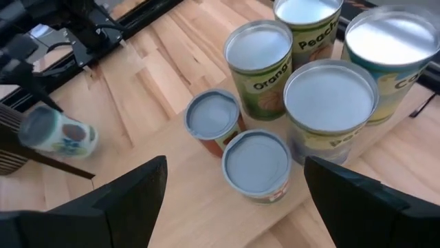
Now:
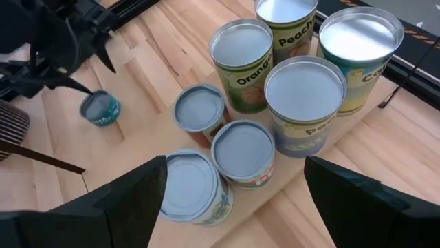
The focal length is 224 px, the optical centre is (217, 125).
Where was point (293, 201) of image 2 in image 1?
[313, 216]
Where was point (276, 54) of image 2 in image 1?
[295, 58]
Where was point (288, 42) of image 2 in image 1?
[309, 45]
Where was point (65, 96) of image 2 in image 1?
[77, 105]
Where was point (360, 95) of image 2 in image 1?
[391, 103]
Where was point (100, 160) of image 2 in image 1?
[108, 168]
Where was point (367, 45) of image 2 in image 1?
[400, 47]
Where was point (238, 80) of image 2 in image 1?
[255, 85]
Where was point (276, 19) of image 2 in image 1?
[296, 20]
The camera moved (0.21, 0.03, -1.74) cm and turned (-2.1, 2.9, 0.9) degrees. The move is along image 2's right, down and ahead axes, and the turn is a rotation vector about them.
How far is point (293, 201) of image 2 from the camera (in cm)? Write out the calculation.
In image 1: (313, 216)
Lens distortion: small
Corrected for the turn = (313, 216) rotated by (2.1, -2.9, -0.9) degrees = (300, 203)
Shift in x = 300 - 293 = 7 px, too small to triangulate
Depth ≈ 28.5 cm
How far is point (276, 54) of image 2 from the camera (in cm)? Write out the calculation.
In image 1: (295, 58)
Lens distortion: small
Corrected for the turn = (295, 58) rotated by (2.1, -2.9, -0.9) degrees = (282, 49)
Shift in x = 282 - 276 = 6 px, too small to triangulate
Depth ≈ 27.7 cm
